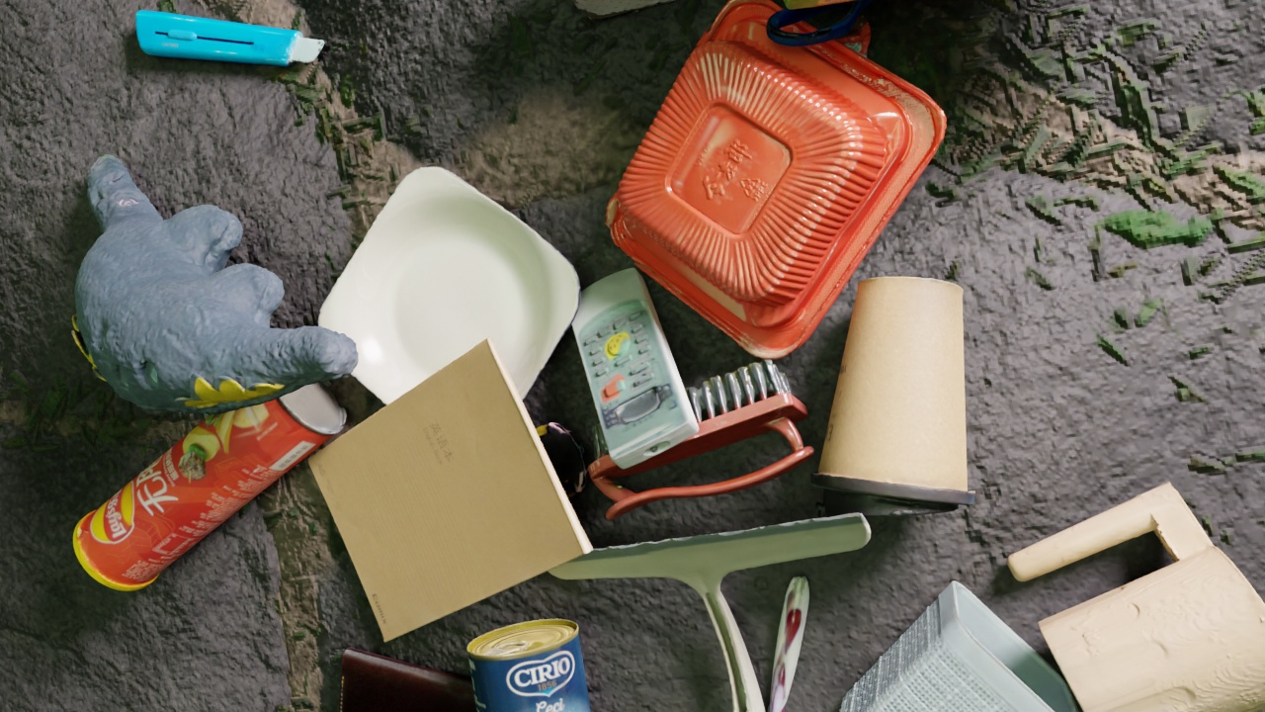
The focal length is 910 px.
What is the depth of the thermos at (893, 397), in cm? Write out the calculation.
Edges: (893, 277), (893, 515)
Actual size across the view ≈ 14.1 cm
Apparent size = 515 - 277 = 238 px
Distance = focal length · actual size / apparent size = 910 · 14.1 / 238 = 53.9 cm
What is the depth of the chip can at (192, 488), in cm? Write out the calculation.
Edges: (85, 572), (319, 386)
Actual size across the view ≈ 22.2 cm
Apparent size = √((319 - 85)² + (572 - 386)²) = 299 px
Distance = focal length · actual size / apparent size = 910 · 22.2 / 299 = 67.6 cm
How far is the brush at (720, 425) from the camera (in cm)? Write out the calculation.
Edges: (592, 482), (804, 405)
Actual size across the view ≈ 14.4 cm
Apparent size = √((804 - 592)² + (482 - 405)²) = 226 px
Distance = focal length · actual size / apparent size = 910 · 14.4 / 226 = 58.0 cm
